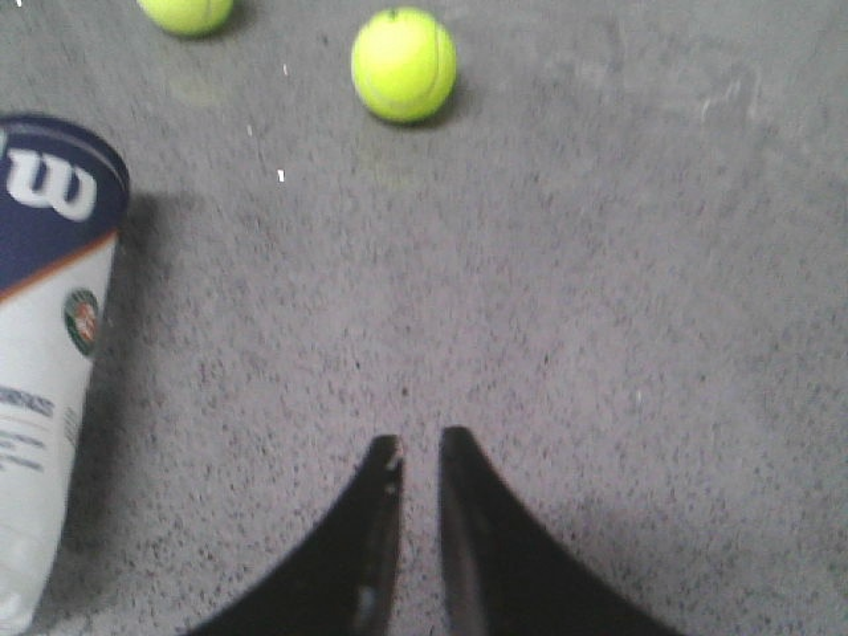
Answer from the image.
Lining up with the Wilson yellow-green tennis ball at (404, 53) — what's the left/right and up/down move for the gripper in millimeters? Just the number. Use signs: + is left and down.

+14, -73

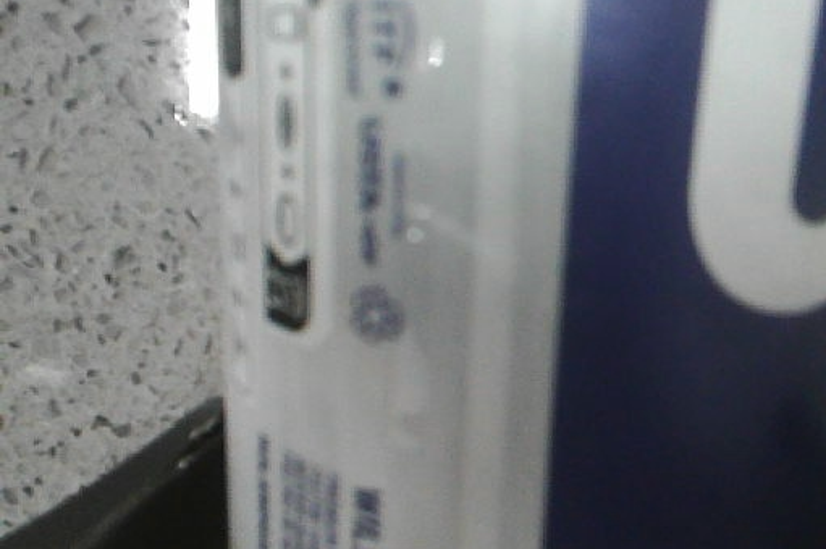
Lining up with the can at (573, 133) — what's the left/right and up/down move for the gripper in millimeters? Just the number. Positive means left and down.

-2, -58

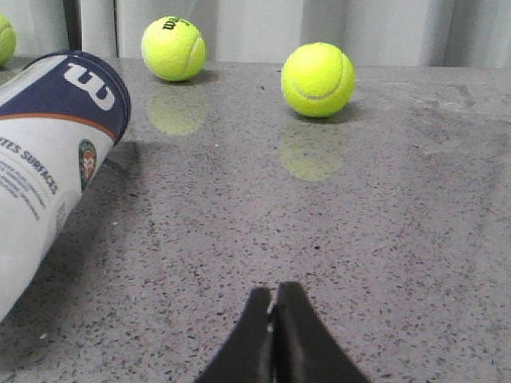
Lining up with the can — what's the left/right and up/down move for the gripper in millimeters? Just the number. Use signs: + is left and down.

+119, -7

